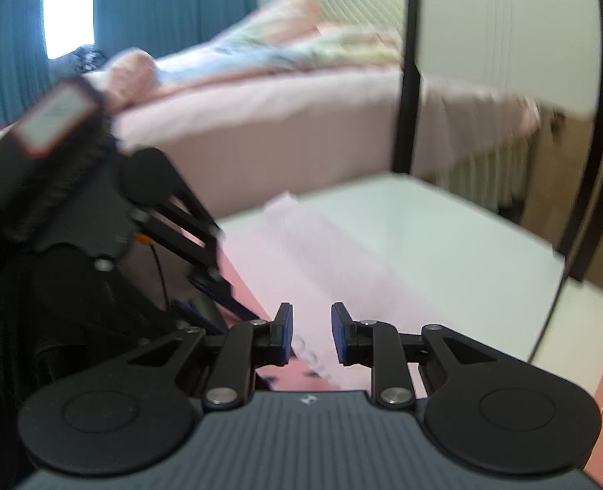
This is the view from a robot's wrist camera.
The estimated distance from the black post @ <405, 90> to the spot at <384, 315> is 15 in.
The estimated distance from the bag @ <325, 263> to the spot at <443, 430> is 10 in.
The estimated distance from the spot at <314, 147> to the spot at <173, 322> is 13 in.
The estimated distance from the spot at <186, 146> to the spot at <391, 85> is 15 in.
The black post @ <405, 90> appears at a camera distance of 17 in.
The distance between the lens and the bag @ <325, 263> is 12 in.
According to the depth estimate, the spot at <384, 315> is 9 in from the camera.
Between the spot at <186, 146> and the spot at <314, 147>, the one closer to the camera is the spot at <186, 146>.
